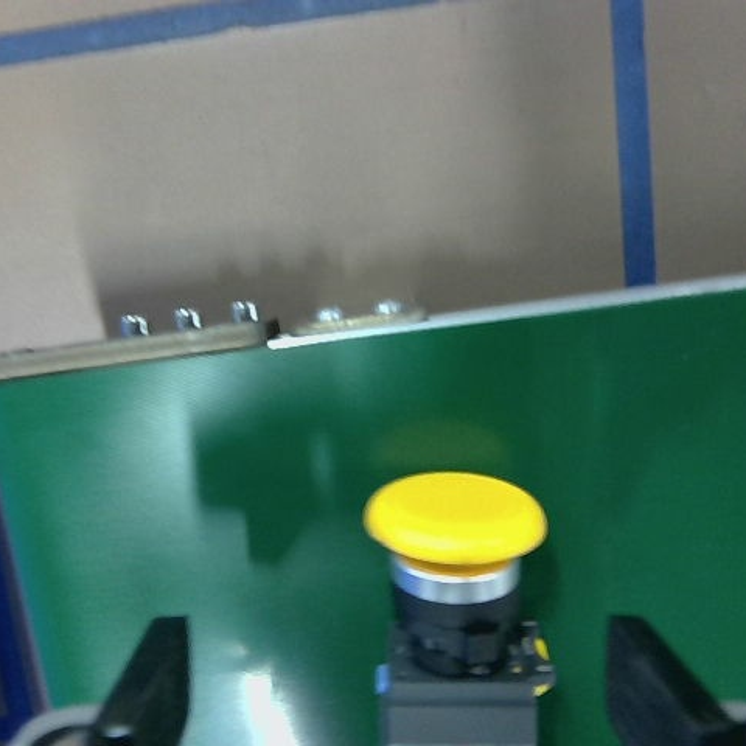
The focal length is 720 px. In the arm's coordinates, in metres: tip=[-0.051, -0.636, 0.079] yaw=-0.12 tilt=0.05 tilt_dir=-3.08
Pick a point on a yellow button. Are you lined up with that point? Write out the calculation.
Yellow button: at (460, 521)
Spot straight below the gripper: (404, 613)
Error right in the picture ≈ 0.013 m
Error up in the picture ≈ 0.023 m
Picture right, in the arm's axes = (cos(yaw), sin(yaw)) = (cos(-0.12), sin(-0.12)) = (0.993, -0.120)
Picture up, in the arm's axes = (-sin(yaw), cos(yaw)) = (0.120, 0.993)
Move = error right · picture right + error up · picture up = 0.013 · (0.993, -0.120) + 0.023 · (0.120, 0.993) = (0.016, 0.021) m
Target = tip + move = (-0.051, -0.636) + (0.016, 0.021) = (-0.035, -0.615) m
Length of the move = √(0.016² + 0.021²) = 0.026 m
Lined up (within 0.02 m)? 0.026 ≥ 0.02, so no
